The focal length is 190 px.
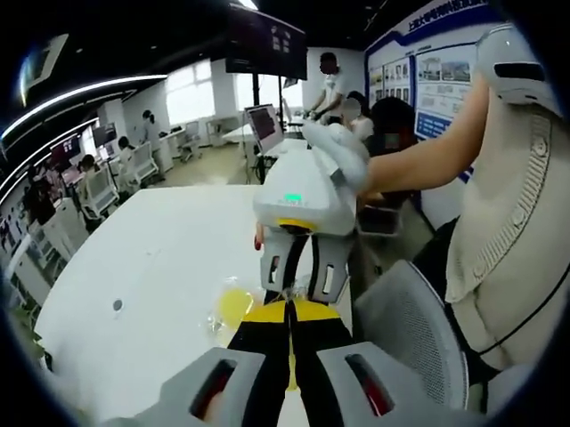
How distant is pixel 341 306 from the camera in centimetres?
35.4

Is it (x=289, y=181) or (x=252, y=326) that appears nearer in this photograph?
(x=252, y=326)

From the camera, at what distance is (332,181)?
111mm

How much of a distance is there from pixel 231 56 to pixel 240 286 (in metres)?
0.79

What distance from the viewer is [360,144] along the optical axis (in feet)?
0.35

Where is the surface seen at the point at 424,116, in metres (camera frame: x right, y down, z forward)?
(1.559, -1.111, 1.536)

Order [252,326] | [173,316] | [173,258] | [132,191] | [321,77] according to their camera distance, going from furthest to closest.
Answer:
[321,77], [132,191], [173,258], [173,316], [252,326]

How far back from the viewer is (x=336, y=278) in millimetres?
155

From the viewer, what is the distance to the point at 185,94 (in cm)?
393.2

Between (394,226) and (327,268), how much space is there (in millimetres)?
1134

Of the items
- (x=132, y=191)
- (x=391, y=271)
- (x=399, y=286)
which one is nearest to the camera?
(x=399, y=286)

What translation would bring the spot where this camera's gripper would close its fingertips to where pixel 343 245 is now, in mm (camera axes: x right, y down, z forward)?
(50, -23, 32)

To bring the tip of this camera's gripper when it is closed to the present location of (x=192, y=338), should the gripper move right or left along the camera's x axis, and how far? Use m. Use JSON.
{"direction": "left", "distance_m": 0.196}

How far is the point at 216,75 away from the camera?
3.71 meters

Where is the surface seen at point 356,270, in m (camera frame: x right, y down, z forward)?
(0.509, 0.429, 1.304)

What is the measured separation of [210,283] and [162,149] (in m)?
4.13

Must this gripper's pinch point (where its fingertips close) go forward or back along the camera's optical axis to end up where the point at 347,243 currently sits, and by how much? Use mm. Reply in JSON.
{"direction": "forward", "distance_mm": 32}

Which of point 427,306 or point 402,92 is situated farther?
point 402,92

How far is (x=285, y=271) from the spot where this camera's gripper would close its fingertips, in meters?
0.04

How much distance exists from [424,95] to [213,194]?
2.34 m

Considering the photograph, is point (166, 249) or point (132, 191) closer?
point (166, 249)

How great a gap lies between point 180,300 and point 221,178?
9.285ft

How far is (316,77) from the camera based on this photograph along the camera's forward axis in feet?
11.78

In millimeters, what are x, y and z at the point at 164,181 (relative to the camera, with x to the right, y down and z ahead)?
(-2488, -651, 3150)

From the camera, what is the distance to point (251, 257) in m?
0.49

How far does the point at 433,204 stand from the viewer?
1.58 metres
